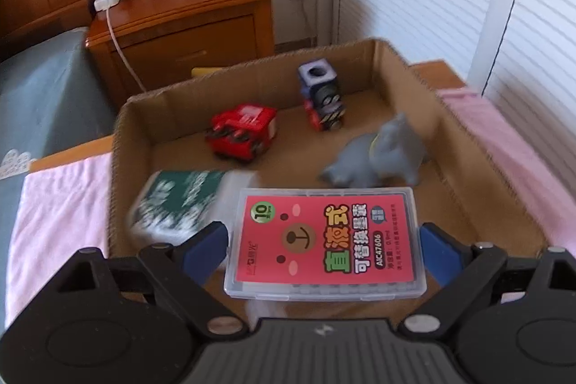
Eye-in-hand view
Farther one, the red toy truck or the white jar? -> the red toy truck
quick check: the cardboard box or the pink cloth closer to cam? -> the cardboard box
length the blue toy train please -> 6.4 cm
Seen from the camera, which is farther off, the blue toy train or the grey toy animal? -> the blue toy train
